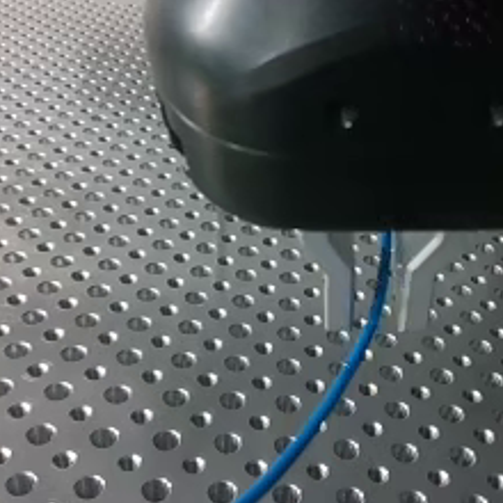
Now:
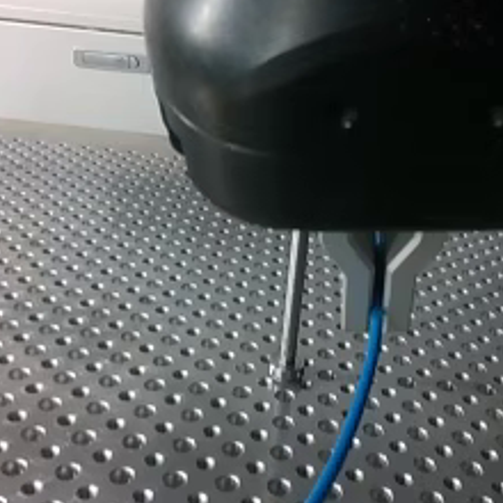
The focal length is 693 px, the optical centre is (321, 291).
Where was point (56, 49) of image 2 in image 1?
out of view
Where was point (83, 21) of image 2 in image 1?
out of view
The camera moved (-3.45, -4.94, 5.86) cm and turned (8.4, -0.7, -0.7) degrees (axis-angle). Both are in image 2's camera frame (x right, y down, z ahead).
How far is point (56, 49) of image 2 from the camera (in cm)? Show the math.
In image 1: out of view, so can't triangulate
Depth: about 107.7 cm
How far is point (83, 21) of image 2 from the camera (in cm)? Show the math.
In image 1: out of view, so can't triangulate
Depth: about 106.4 cm
